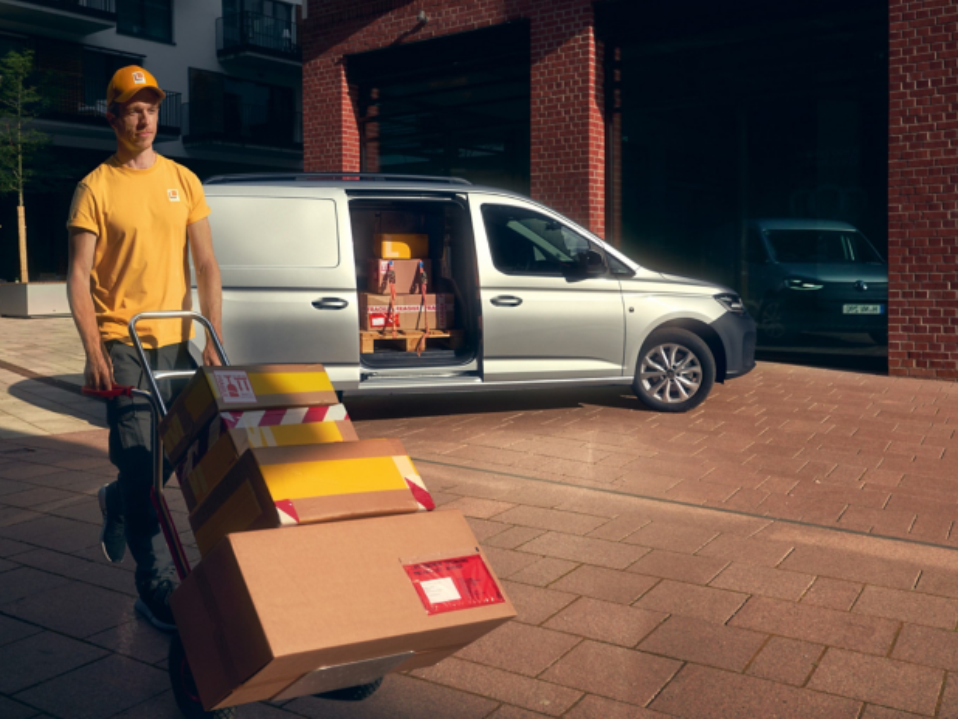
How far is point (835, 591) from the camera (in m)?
4.008
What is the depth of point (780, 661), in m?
3.365
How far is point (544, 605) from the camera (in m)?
3.932
